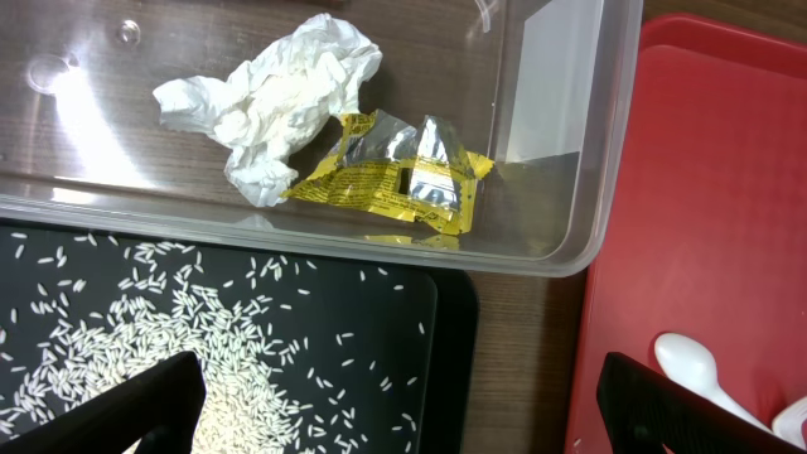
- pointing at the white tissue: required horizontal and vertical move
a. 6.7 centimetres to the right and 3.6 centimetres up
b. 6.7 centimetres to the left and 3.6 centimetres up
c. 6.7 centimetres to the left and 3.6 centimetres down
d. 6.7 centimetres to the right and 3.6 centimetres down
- b. 6.7 centimetres to the left and 3.6 centimetres up
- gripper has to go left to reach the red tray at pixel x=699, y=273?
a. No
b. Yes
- a. No
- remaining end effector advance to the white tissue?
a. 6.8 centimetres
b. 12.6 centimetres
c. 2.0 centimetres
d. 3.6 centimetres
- b. 12.6 centimetres
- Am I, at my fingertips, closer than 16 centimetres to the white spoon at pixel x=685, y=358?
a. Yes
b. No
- b. No
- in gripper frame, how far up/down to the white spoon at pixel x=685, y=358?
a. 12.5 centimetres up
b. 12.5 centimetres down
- b. 12.5 centimetres down
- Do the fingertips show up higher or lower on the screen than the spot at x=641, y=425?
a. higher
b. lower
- a. higher
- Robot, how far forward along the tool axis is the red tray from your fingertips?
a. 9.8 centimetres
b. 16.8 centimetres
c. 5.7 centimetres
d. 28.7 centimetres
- b. 16.8 centimetres
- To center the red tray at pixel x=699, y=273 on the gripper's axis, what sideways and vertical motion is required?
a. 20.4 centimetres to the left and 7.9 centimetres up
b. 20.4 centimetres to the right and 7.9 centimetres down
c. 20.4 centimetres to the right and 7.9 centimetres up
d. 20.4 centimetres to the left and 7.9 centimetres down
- b. 20.4 centimetres to the right and 7.9 centimetres down
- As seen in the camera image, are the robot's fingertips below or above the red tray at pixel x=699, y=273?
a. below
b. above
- a. below
